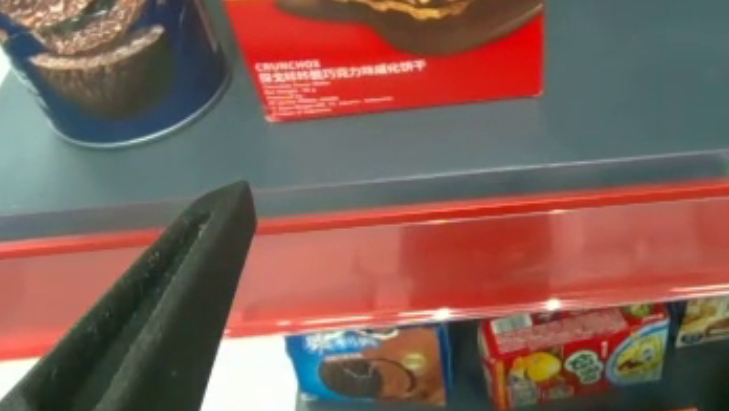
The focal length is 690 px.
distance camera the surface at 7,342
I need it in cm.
About 22.9 cm.
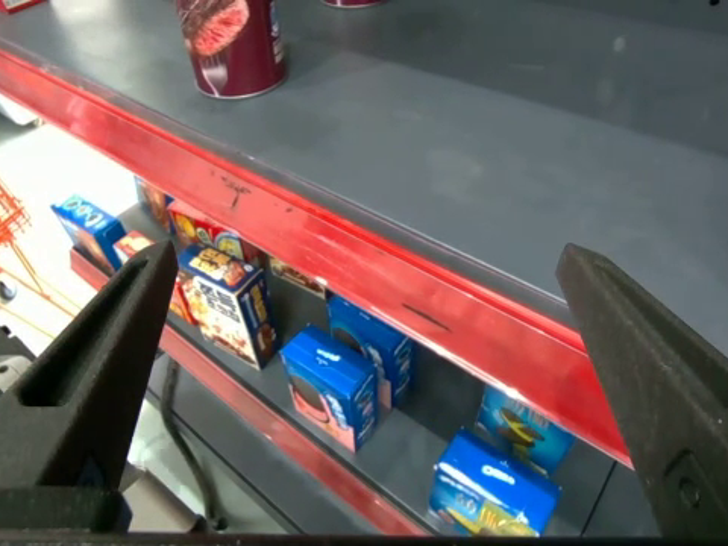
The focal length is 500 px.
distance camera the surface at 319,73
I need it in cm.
About 36.8 cm.
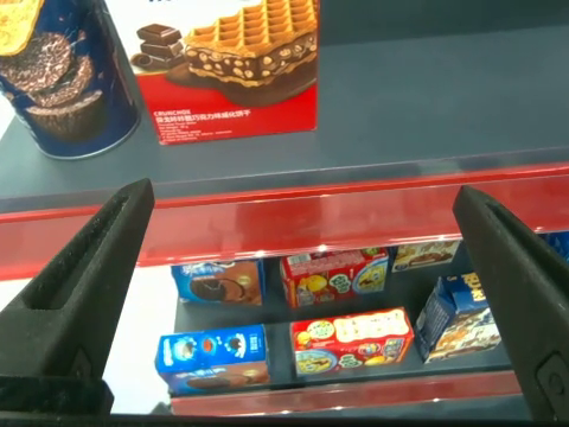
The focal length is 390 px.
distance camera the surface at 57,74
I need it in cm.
About 18.6 cm.
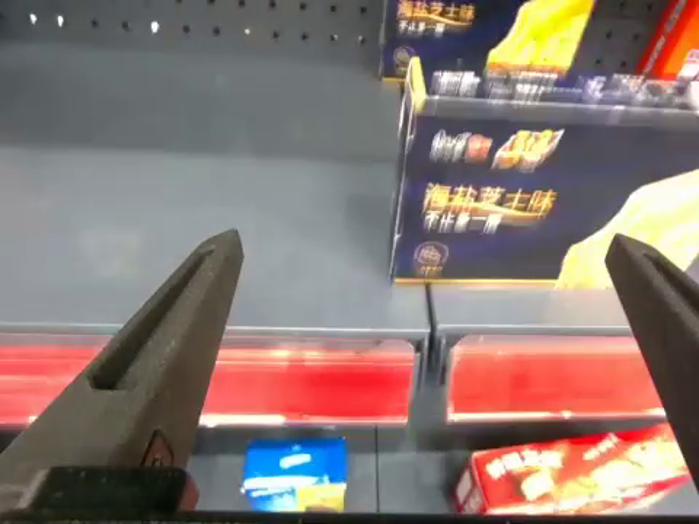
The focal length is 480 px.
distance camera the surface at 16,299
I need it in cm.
About 25.2 cm.
